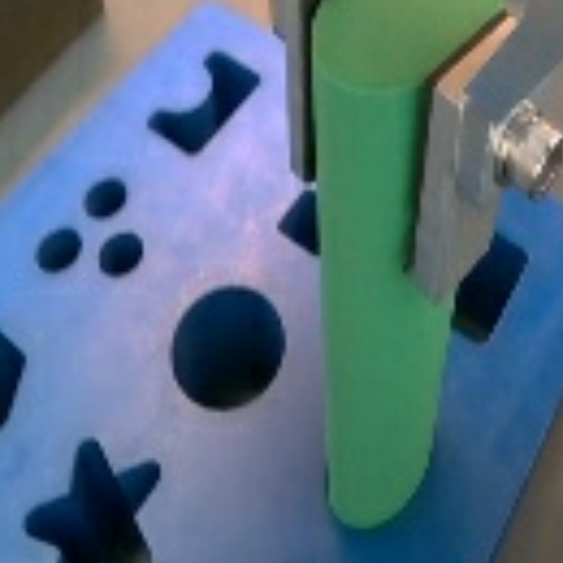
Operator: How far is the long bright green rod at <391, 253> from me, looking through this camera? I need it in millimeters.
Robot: 143
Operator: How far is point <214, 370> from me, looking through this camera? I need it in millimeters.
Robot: 301
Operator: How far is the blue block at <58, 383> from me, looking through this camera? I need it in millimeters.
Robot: 261
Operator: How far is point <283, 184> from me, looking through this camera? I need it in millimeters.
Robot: 300
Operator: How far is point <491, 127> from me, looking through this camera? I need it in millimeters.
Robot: 110
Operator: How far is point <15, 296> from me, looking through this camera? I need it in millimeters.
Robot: 282
